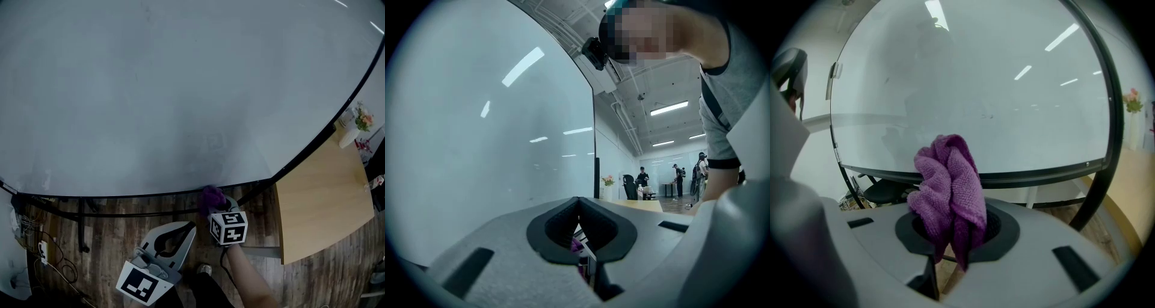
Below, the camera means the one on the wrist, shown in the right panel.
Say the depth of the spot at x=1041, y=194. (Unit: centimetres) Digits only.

59.8

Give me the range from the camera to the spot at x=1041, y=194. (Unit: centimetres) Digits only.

59.5

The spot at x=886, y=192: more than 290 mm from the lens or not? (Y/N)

Y

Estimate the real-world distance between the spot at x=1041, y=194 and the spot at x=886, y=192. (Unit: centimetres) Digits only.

143.0

